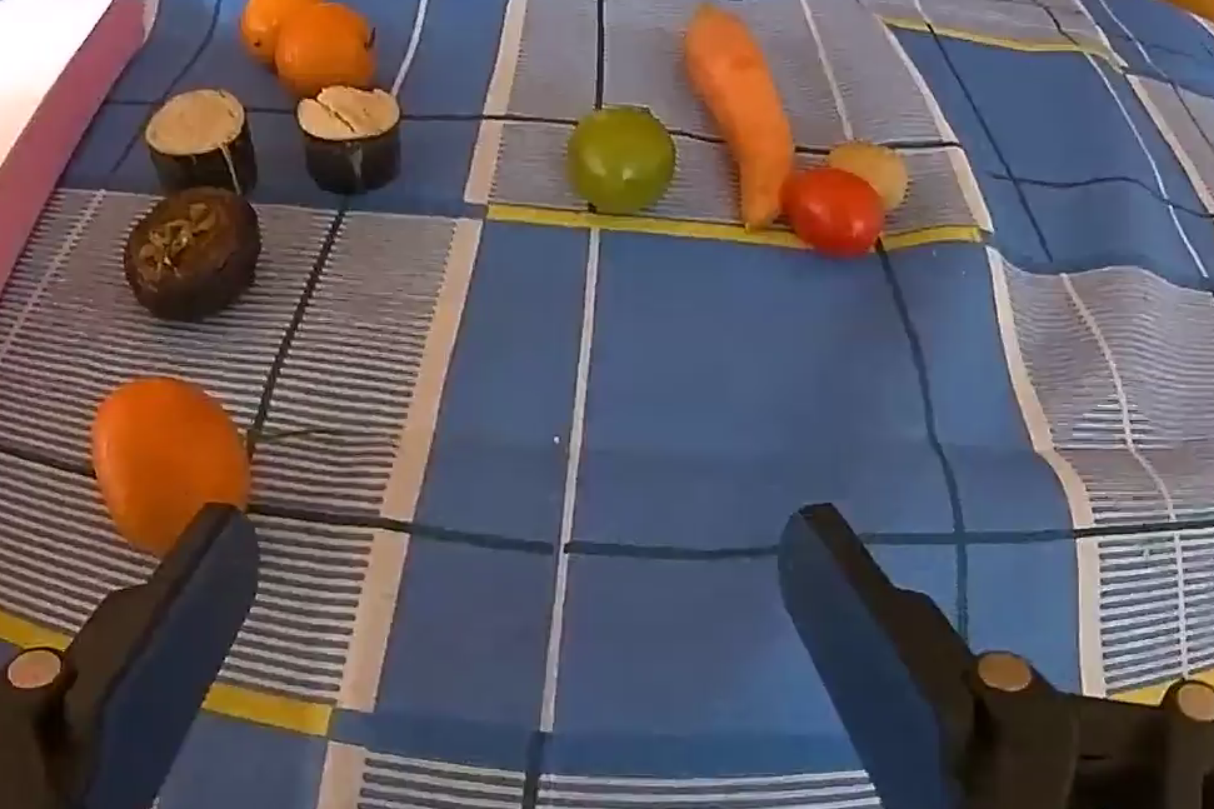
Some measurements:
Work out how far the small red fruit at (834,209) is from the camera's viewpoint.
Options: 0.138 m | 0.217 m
0.217 m
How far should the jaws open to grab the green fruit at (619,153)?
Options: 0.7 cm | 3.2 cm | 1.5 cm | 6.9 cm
3.2 cm
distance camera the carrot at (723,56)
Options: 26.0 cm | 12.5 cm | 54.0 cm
26.0 cm
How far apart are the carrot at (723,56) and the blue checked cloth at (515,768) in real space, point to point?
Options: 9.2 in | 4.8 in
9.2 in
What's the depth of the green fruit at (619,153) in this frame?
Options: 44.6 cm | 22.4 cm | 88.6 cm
22.4 cm
